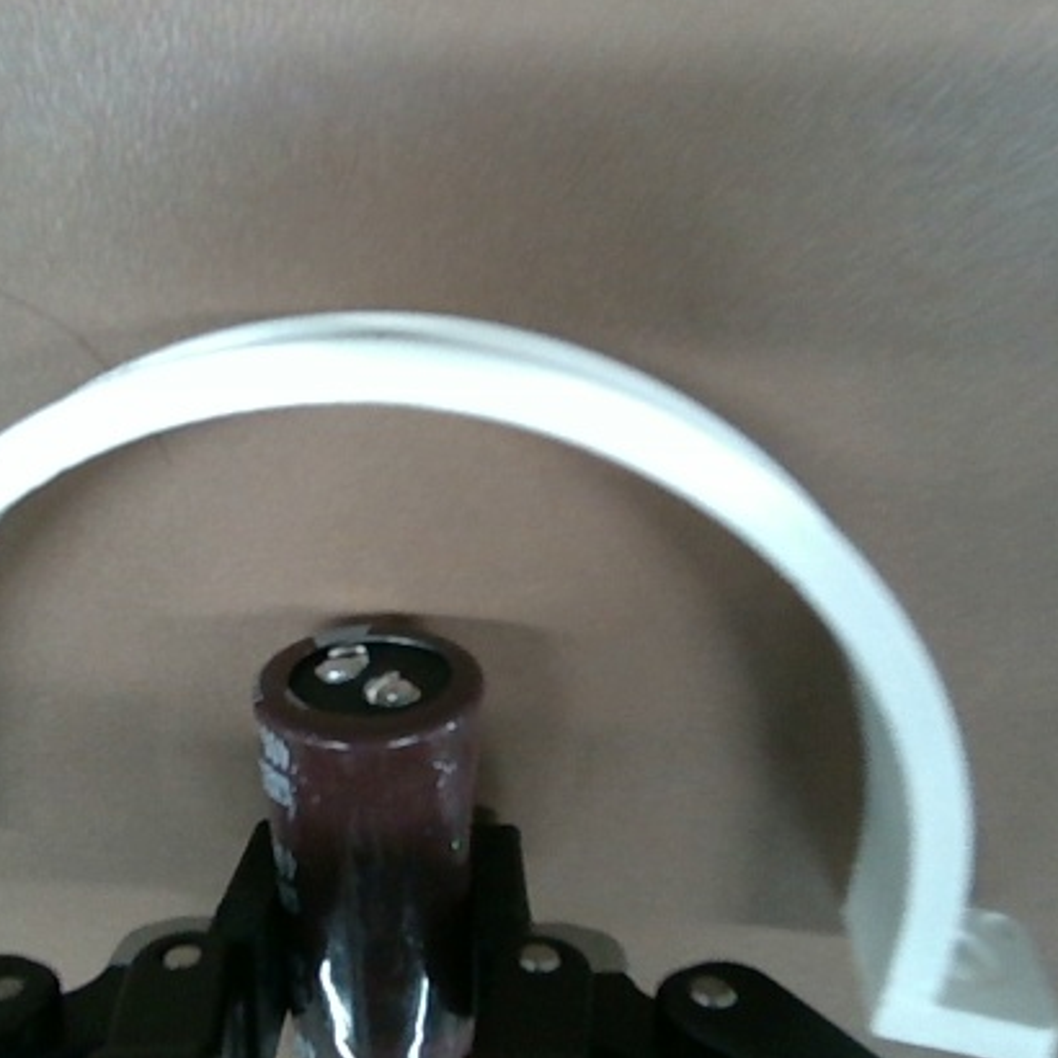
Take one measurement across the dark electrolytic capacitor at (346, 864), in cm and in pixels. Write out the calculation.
Real span ~ 2.5 cm
Endpoints: (277, 864), (468, 864)
Apparent span = 468 - 277 = 191 px
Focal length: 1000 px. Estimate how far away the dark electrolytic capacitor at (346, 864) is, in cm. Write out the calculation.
Distance = focal length * real span / apparent span = 1000 * 2.5 / 191 = 13.1 cm
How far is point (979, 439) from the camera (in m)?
0.13
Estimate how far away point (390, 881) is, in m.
0.13
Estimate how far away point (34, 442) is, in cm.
11.3
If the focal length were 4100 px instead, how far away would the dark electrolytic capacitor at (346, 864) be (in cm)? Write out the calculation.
Distance = focal length * real span / apparent span = 4100 * 2.5 / 191 = 53.7 cm
